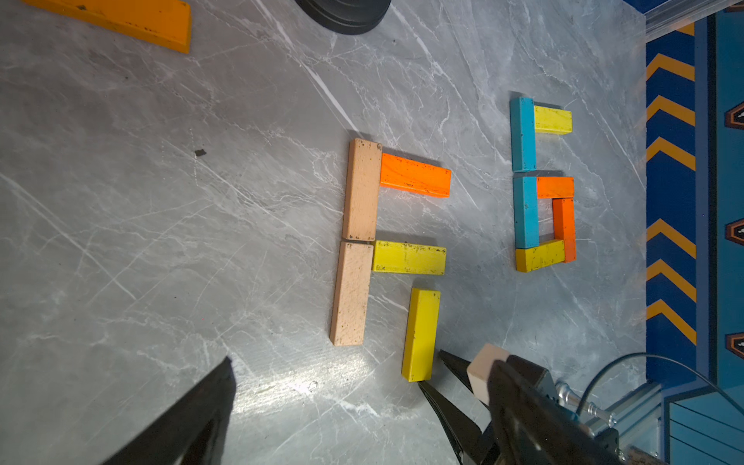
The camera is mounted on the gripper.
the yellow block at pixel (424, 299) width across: 32 millimetres
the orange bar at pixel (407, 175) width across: 30 millimetres
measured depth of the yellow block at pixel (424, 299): 277 millimetres
